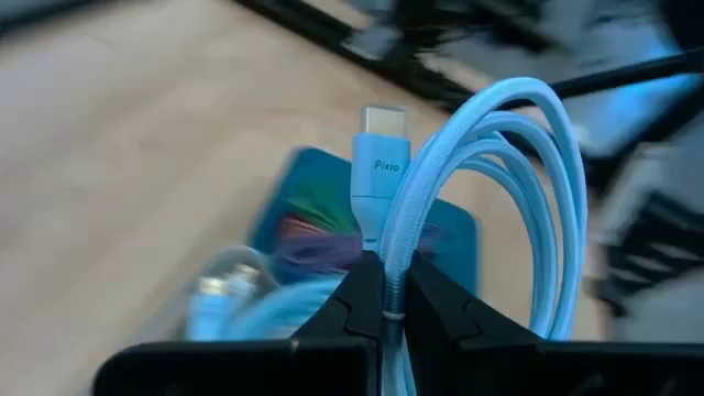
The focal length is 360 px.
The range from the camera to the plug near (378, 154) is 12.3 cm.
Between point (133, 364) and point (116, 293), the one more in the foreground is point (133, 364).
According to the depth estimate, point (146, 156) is 35.8 cm from the camera.
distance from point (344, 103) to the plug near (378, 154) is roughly 39.9 cm
